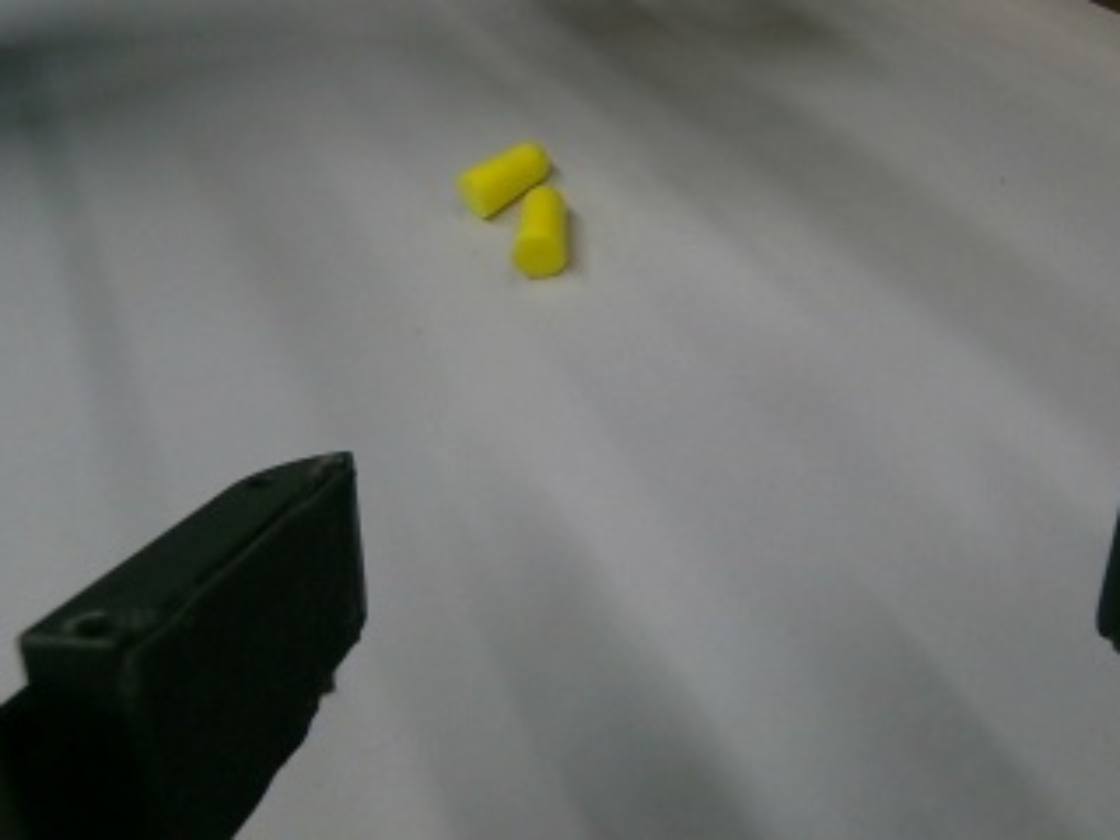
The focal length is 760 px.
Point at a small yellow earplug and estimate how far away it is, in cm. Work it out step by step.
Position in the image: (498, 183)
Edges: (465, 201), (543, 155)
Span in the image = sqrt((543 - 465)^2 + (201 - 155)^2) = 91 px
True span ≈ 2.5 cm
Distance = focal length * true span / span in the image = 760 * 2.5 / 91 = 20.9 cm
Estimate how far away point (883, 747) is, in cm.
11.8
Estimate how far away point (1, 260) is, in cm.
21.9
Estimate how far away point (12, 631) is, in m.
0.147
